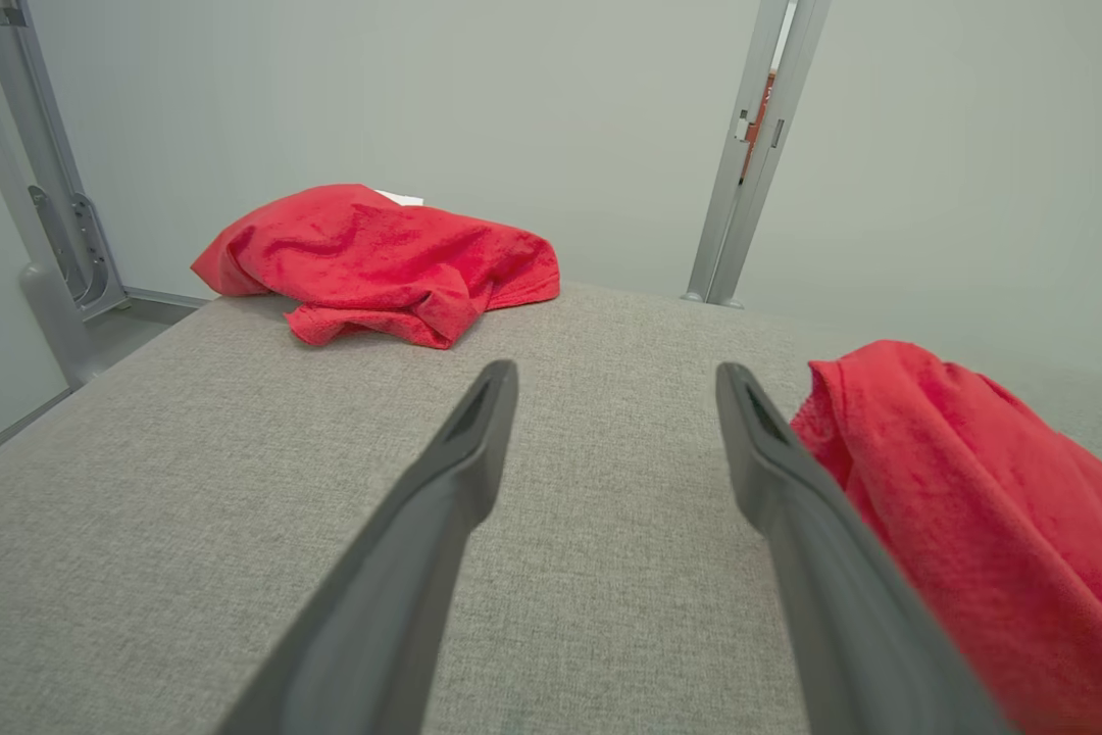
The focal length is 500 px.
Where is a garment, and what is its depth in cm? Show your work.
Position in the image: (394, 268)
Edges: (197, 260), (558, 271)
Size in pixels = √((558 - 197)² + (271 - 260)²) = 361 px
Physical size ≈ 27.8 cm
Distance = focal length · physical size / size in pixels = 500 · 27.8 / 361 = 38.5 cm
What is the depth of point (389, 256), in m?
0.356
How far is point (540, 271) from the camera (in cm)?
41.2
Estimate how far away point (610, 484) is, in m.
0.246
